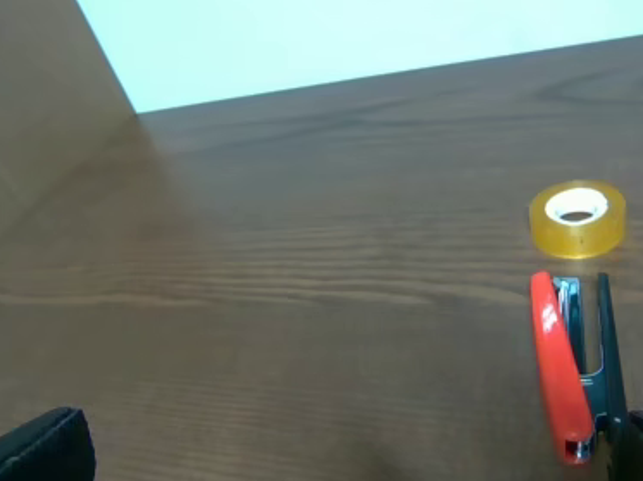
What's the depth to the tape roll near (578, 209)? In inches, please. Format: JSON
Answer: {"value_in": 13.5}
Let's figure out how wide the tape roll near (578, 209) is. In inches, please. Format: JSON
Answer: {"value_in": 2.1}
